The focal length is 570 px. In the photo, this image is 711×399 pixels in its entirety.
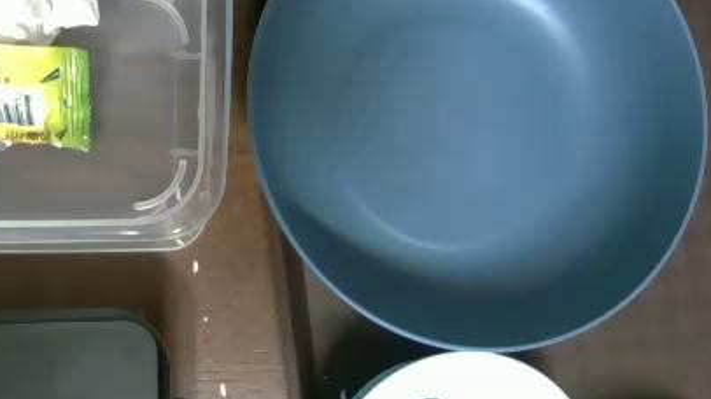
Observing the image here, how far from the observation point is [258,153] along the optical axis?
22.3 centimetres

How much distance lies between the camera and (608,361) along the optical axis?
301mm

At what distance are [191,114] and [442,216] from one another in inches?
5.15

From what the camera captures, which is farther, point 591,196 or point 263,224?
point 591,196

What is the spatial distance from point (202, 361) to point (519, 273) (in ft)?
0.508

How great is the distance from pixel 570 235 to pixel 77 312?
23.4 centimetres

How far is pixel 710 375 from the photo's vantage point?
31.3cm

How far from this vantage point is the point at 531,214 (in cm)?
29.2

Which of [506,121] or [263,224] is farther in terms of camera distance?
[506,121]

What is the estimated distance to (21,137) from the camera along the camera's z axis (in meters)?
0.227

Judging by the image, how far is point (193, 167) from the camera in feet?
0.865

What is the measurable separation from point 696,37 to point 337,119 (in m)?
0.207

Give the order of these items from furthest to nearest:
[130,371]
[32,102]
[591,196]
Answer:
[591,196] → [130,371] → [32,102]

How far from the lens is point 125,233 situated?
252mm

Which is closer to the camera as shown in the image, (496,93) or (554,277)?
(554,277)

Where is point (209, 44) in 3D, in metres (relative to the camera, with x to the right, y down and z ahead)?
(-0.070, -0.074, 0.271)

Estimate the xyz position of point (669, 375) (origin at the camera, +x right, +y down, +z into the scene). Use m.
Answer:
(0.163, 0.092, 0.308)

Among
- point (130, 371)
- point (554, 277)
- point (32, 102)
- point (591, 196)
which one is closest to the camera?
point (32, 102)

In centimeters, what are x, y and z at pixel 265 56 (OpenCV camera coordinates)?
(-3.8, -5.9, 23.7)

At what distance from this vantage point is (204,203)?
0.860ft

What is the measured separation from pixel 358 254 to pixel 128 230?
0.106m

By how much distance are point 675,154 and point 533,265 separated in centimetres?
7.8

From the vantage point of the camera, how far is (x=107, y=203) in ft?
0.830
